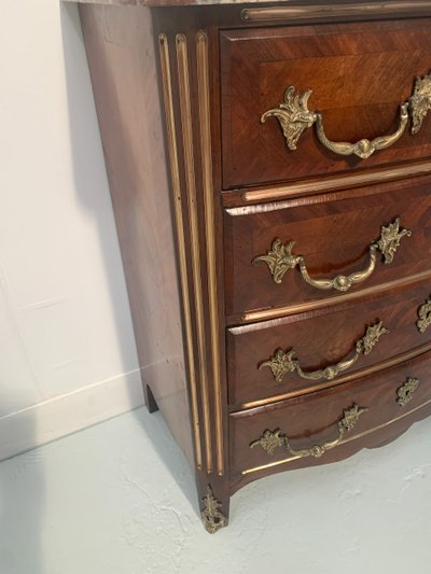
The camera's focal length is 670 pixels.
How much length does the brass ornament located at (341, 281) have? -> ~0.227 m
